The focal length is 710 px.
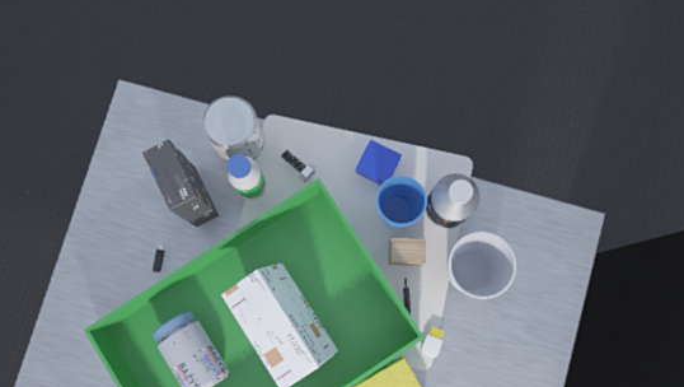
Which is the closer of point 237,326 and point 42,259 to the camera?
point 237,326

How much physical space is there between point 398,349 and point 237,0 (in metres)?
1.255

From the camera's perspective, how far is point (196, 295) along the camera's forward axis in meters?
1.025

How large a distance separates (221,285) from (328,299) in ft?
0.515

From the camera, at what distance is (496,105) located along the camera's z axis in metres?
1.863

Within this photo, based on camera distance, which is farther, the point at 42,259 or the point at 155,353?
the point at 42,259

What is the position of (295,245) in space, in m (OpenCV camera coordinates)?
(-0.069, 0.076, 1.038)

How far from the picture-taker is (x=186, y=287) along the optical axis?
3.370 ft

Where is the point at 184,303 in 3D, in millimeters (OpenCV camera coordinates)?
(-229, 160, 1023)

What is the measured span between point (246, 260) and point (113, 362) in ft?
0.756

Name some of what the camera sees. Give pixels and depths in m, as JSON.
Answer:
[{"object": "jar", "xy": [190, 354], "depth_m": 0.946}, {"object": "block", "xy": [378, 163], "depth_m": 1.028}, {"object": "box", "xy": [179, 183], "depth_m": 0.887}]

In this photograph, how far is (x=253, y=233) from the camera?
1.029 m

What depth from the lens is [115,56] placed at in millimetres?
1888

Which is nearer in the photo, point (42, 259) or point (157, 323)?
point (157, 323)

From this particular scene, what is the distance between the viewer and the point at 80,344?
1.016m

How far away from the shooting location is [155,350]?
1011 mm

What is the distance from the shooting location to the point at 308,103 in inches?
73.40

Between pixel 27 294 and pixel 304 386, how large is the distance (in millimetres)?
1075
